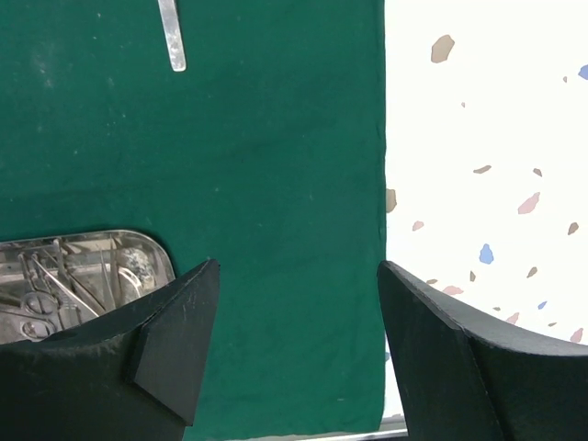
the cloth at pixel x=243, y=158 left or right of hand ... left
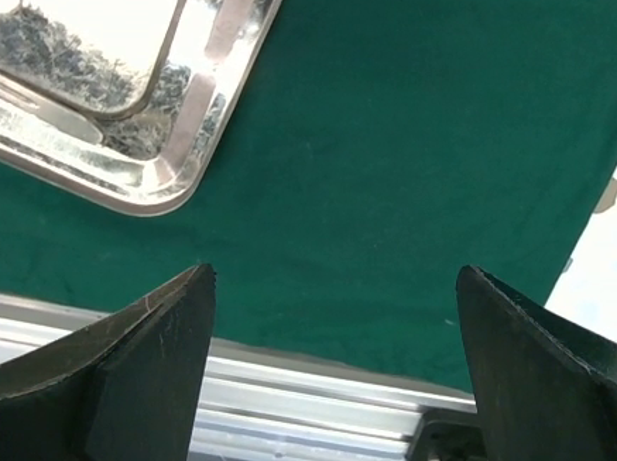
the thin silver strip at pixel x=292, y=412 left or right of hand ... left
